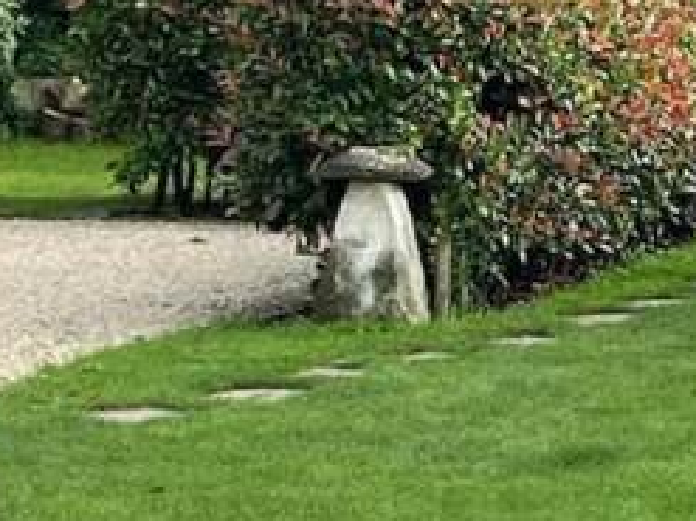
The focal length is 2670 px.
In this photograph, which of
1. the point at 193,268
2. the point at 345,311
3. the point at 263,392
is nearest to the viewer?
the point at 263,392

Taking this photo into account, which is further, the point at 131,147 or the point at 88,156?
the point at 88,156

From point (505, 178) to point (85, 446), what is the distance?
3.89 metres

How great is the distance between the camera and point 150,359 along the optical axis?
10838 millimetres

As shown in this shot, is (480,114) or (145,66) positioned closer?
(480,114)

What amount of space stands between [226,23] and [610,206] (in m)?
2.20

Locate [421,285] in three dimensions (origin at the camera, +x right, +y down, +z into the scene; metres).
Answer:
(0.32, 0.11, 11.83)

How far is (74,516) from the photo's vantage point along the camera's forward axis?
7.61m

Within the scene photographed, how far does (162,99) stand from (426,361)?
22.4ft

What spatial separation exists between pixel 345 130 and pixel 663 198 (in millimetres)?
2891

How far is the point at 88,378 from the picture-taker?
33.9ft

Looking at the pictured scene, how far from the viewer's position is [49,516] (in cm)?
763

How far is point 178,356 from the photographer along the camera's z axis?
10.9m

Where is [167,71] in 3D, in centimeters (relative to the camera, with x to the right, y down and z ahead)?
(-114, -120, 1706)

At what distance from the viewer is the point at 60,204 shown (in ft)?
61.8

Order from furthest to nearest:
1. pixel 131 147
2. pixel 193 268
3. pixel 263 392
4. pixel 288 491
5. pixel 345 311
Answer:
pixel 131 147
pixel 193 268
pixel 345 311
pixel 263 392
pixel 288 491

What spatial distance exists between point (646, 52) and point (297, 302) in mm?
2281

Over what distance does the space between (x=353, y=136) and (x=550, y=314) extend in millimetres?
1211

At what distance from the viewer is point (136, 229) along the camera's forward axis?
16972 millimetres

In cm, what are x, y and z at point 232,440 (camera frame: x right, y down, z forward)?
(-37, 58, 876)

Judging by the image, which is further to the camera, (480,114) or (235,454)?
(480,114)

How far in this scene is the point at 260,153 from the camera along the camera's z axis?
12.1 metres

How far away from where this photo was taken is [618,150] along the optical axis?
43.8 feet
